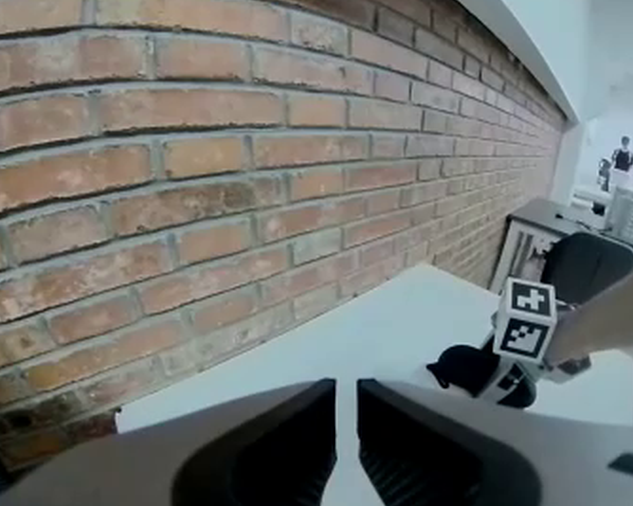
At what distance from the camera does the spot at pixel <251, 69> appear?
Roughly 333 mm.
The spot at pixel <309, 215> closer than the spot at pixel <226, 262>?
no
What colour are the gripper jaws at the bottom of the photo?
The gripper jaws are black.
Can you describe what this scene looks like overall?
A brick wall runs alongside a plain white surface, with dark gripper jaws at the bottom of the view. On the right, an arm reaches in with a device that has black and white square markers on it. Further back there is more furniture and a bright area with a person in the distance.
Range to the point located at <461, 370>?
Somewhere near 412 mm.
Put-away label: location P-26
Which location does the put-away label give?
P-26
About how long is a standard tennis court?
A standard tennis court is about 23.77 metres long.
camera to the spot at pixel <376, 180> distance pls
Its depth is about 565 mm.
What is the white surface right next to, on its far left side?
A brick wall.
